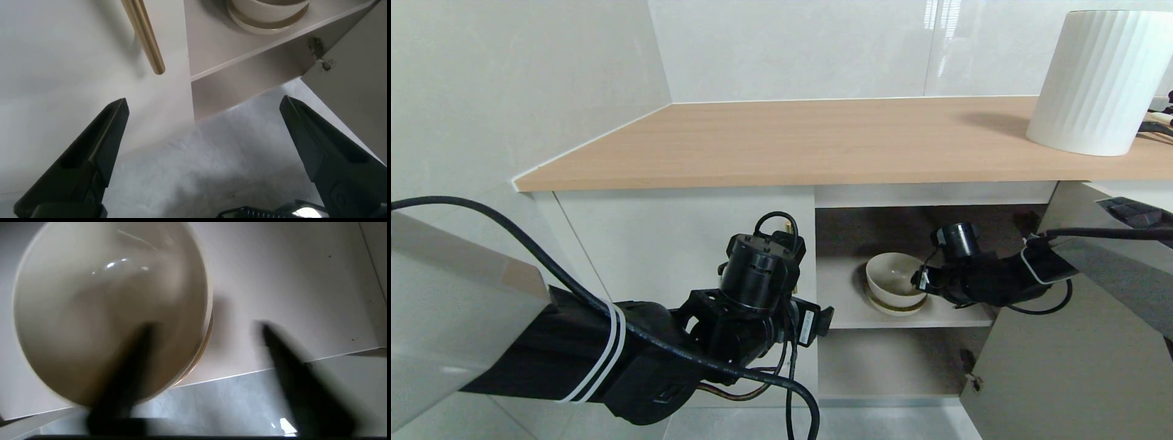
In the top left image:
> For this image, is the gold bar handle seen at column 143, row 35 less than 20 centimetres away from the camera?
yep
> What is the depth value of the spot at column 179, row 92?
31.5 centimetres
> I want to know how far the spot at column 97, row 122 is from the camera.
10.2 centimetres
